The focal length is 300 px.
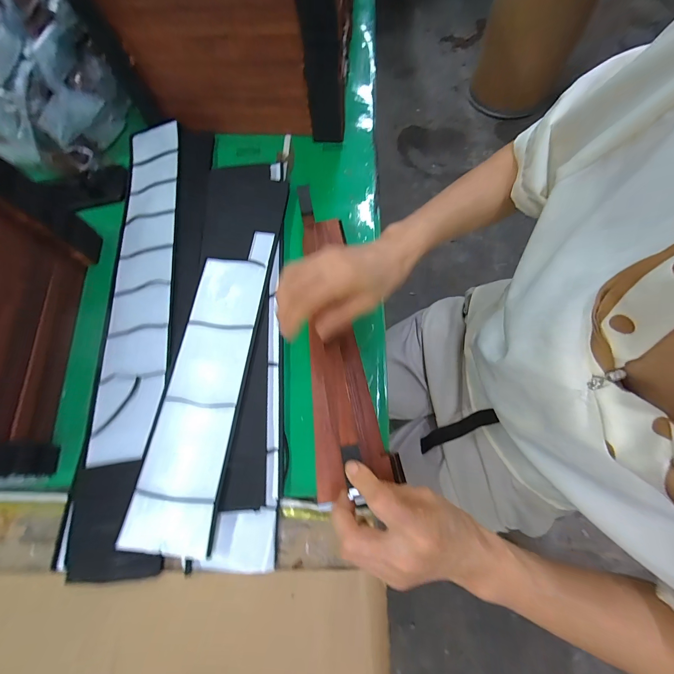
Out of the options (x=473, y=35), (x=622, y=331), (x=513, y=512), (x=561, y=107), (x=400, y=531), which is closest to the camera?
(x=622, y=331)

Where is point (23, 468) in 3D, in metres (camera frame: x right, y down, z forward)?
(-0.337, 0.142, 0.326)

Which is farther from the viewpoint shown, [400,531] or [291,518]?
[291,518]

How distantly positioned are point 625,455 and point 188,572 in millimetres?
374

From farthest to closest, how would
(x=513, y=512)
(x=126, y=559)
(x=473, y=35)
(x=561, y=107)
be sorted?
(x=473, y=35) → (x=513, y=512) → (x=126, y=559) → (x=561, y=107)

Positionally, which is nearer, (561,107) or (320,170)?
(561,107)

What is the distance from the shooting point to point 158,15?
40.3cm

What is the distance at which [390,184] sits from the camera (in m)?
1.32

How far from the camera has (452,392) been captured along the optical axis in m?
0.45

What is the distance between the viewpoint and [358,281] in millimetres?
254

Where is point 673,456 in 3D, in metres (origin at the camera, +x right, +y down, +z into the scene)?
(0.166, 0.059, 0.150)

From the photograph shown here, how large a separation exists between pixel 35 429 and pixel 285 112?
22.32 inches

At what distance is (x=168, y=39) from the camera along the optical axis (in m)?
0.43

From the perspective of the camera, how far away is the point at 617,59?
0.22m

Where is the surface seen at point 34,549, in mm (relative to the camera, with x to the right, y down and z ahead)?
(-327, 230, 329)

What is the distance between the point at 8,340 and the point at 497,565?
531 mm

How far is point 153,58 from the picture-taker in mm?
448

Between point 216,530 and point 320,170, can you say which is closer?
point 216,530

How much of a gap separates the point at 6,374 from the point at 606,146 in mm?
574

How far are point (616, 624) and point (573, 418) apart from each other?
15.4 cm

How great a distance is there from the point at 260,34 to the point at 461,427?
0.59 meters

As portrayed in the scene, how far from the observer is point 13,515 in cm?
34.3

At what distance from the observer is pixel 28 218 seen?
382 mm
